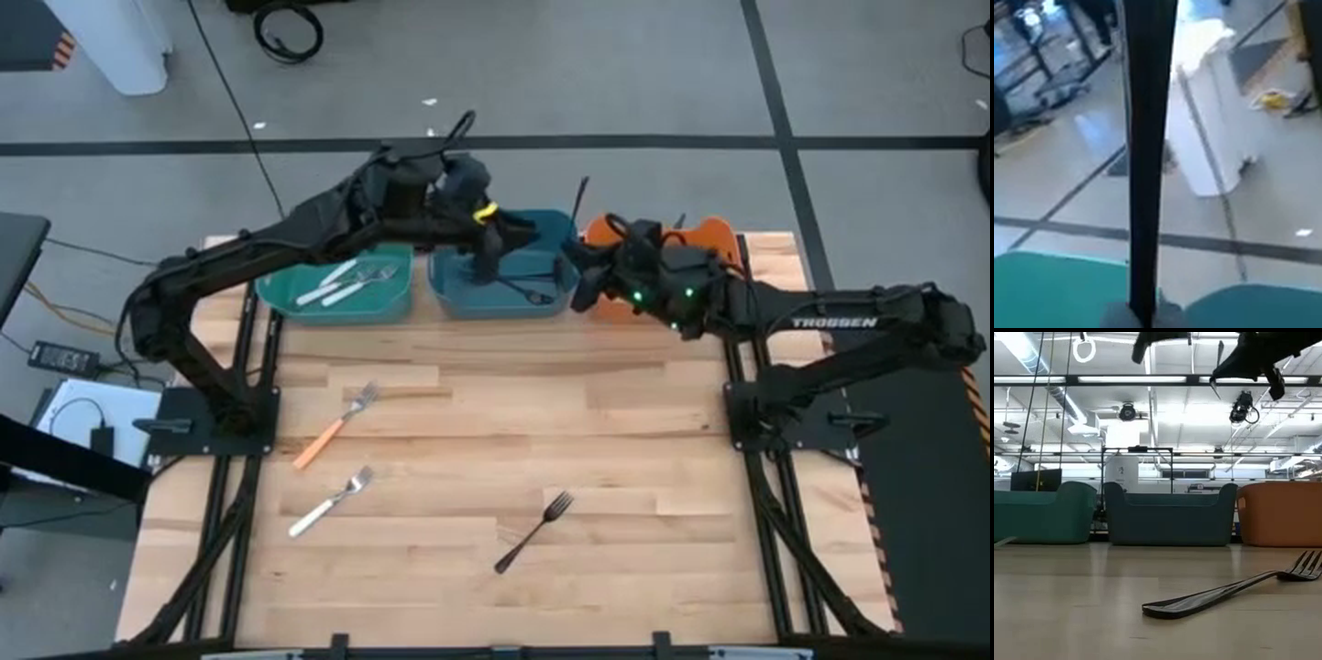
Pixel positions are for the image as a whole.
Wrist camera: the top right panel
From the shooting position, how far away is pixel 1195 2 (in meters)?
5.158

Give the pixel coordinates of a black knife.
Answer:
[1137, 110]

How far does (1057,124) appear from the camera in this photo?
431.8 cm

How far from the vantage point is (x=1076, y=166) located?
3485 mm

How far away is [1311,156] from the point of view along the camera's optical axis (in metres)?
2.511

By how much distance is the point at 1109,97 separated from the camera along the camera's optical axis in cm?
434.2

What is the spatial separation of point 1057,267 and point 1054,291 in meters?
0.045

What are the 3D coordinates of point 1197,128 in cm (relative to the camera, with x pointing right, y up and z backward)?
(14.1, 13.1, -238.5)

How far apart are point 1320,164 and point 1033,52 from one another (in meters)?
3.126

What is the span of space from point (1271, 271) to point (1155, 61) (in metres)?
1.957

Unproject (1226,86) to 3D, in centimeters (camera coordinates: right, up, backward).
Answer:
(26.4, 30.5, -249.6)

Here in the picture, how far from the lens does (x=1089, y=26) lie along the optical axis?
15.389 ft

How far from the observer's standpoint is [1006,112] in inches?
178.60

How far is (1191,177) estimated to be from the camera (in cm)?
255.4

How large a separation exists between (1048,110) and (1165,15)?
470.6cm
